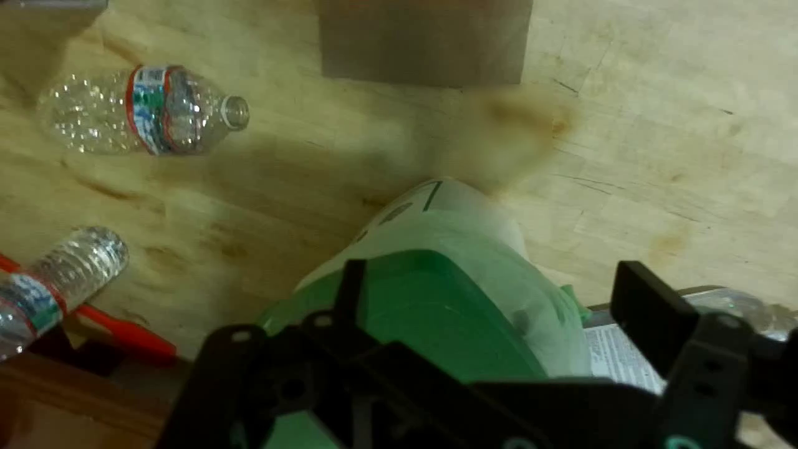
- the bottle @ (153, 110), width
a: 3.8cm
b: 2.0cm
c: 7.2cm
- c: 7.2cm
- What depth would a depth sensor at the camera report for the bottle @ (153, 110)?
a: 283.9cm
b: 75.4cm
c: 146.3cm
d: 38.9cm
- d: 38.9cm
